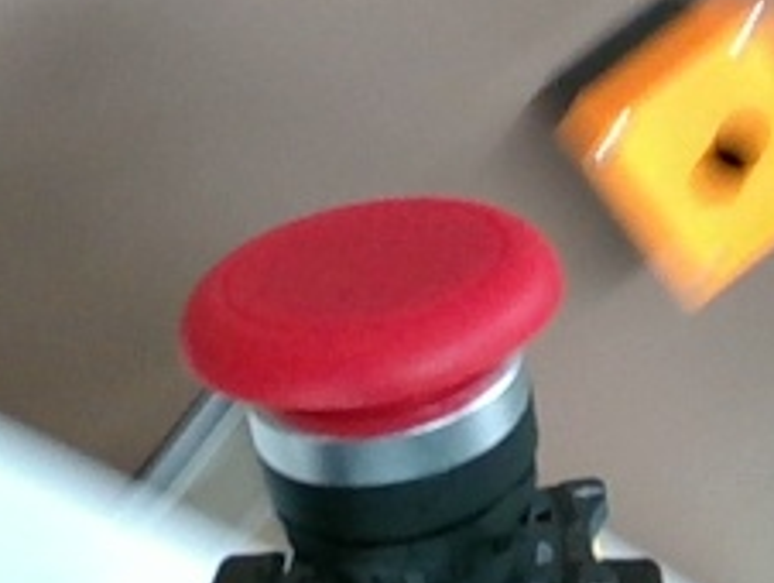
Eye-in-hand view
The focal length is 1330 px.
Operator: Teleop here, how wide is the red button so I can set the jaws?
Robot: around 3.9 centimeters
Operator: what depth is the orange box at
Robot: around 45.9 centimeters
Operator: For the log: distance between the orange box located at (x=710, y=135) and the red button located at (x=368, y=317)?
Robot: around 33.7 centimeters
